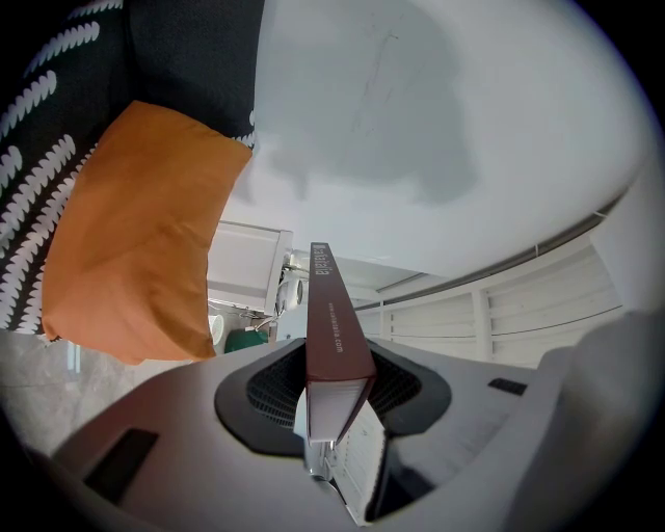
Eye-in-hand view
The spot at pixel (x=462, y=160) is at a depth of 421 mm.
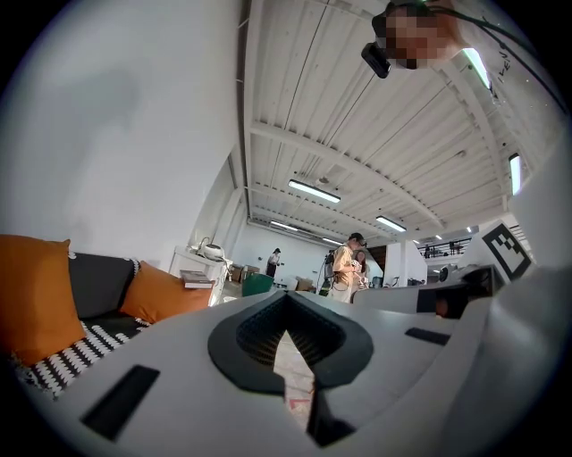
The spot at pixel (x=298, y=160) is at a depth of 2532 mm.
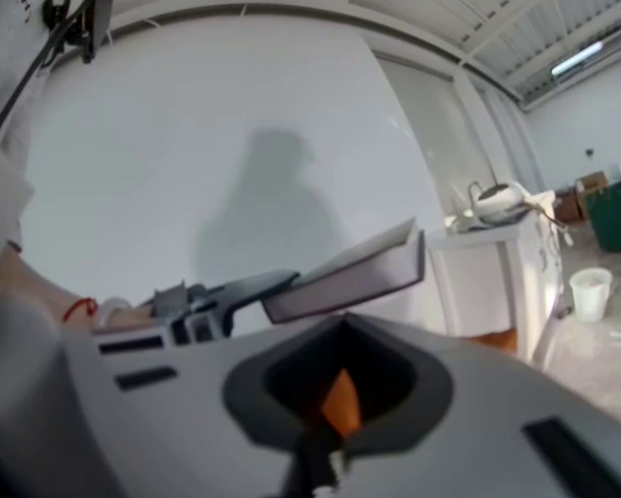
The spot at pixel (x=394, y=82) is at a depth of 1250 mm.
